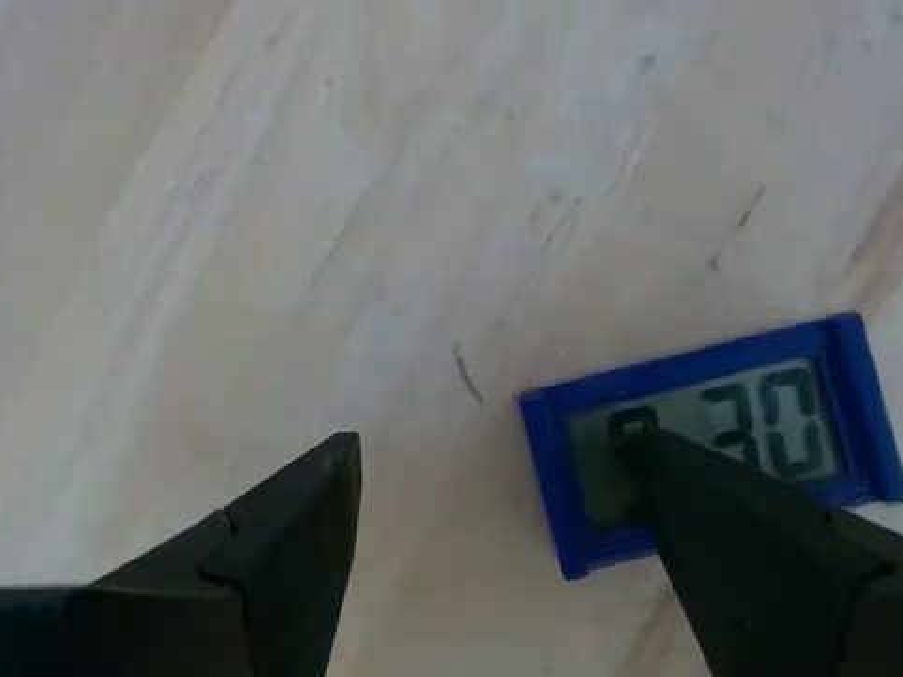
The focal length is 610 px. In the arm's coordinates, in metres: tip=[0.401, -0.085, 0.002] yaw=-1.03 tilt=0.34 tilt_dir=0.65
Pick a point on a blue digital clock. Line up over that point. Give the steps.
Blue digital clock: pixel (770, 395)
Where the gripper would land: (493, 442)
Gap right in the image: about 0.051 m
Gap up in the image: about 0.010 m
Image right, in the arm's axes = (cos(yaw), sin(yaw)) = (cos(-1.03), sin(-1.03)) = (0.515, -0.857)
Image up, in the arm's axes = (-sin(yaw), cos(yaw)) = (0.857, 0.515)
Move = gap right * image right + gap up * image up = 0.051 * (0.515, -0.857) + 0.010 * (0.857, 0.515) = (0.035, -0.039) m
New position = tip + move = (0.401, -0.085) + (0.035, -0.039) = (0.436, -0.124) m
Distance to move = sqrt(0.035^2 + (-0.039)^2) = 0.052 m
Lined up to begin with (within 0.02 m)? 0.052 >= 0.02, so no
